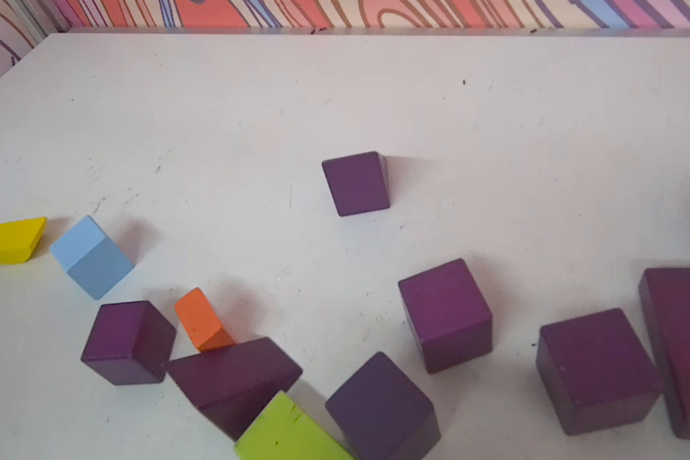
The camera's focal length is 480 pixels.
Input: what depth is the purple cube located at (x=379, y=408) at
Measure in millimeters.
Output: 177 mm
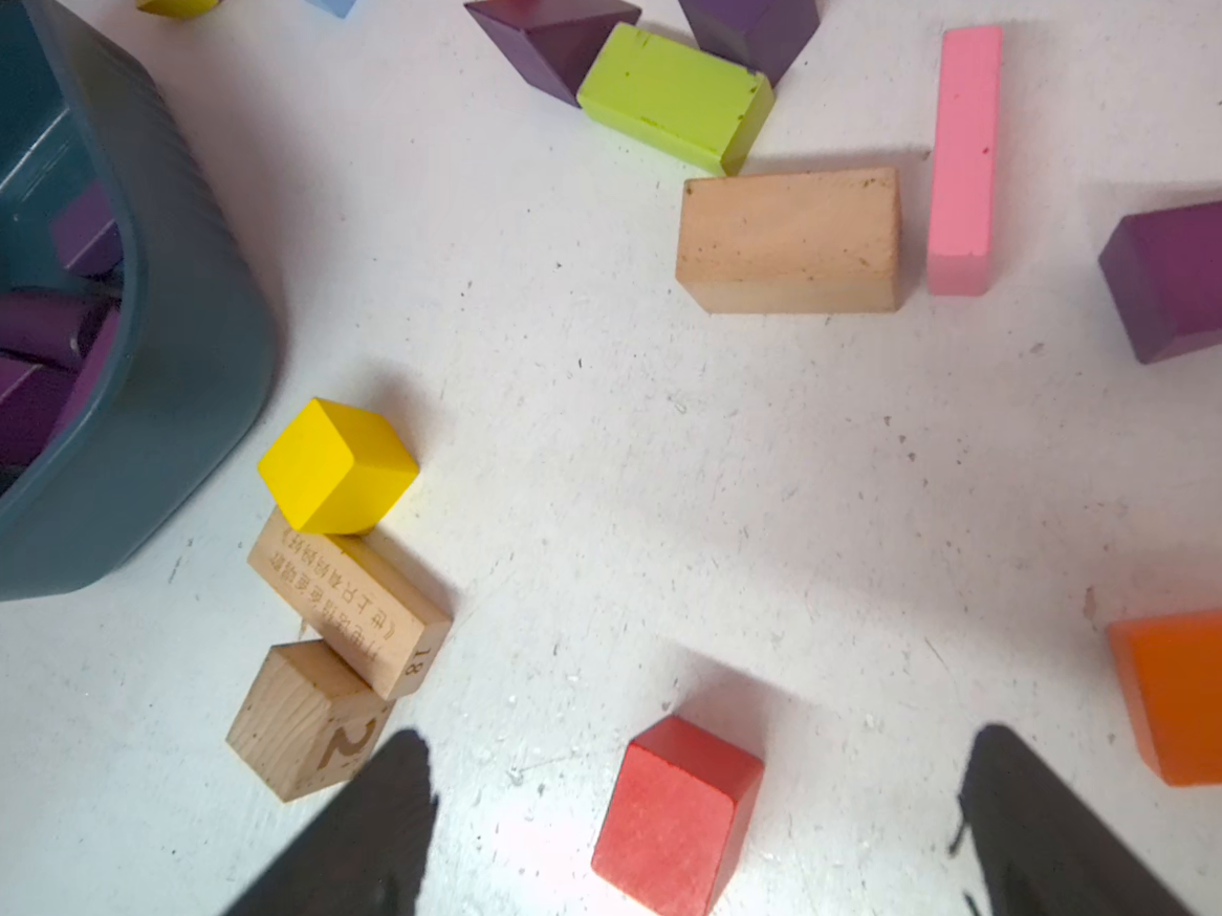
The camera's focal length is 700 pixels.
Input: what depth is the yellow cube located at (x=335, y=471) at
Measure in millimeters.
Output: 224 mm
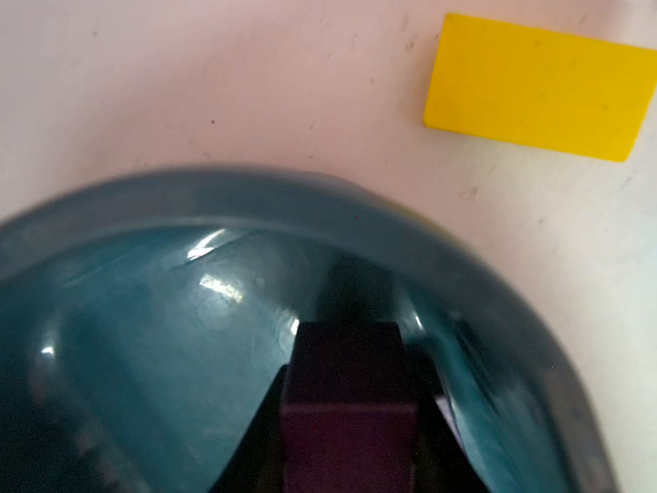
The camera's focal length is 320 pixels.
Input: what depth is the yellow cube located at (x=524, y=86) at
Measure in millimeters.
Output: 76 mm
